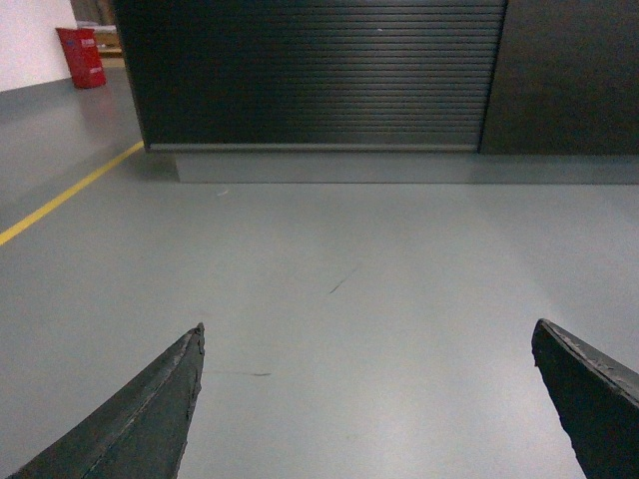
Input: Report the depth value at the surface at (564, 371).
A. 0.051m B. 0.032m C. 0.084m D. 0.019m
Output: C. 0.084m
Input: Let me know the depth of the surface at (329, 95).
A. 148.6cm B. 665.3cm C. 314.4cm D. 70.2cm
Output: A. 148.6cm
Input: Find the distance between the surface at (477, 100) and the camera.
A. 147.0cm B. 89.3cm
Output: A. 147.0cm
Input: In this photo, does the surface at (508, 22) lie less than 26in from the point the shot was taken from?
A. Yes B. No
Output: B. No
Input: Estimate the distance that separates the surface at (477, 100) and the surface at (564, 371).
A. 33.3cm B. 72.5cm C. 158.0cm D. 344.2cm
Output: C. 158.0cm
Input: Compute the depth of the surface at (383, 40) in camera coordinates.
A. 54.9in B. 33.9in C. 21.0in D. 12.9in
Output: A. 54.9in
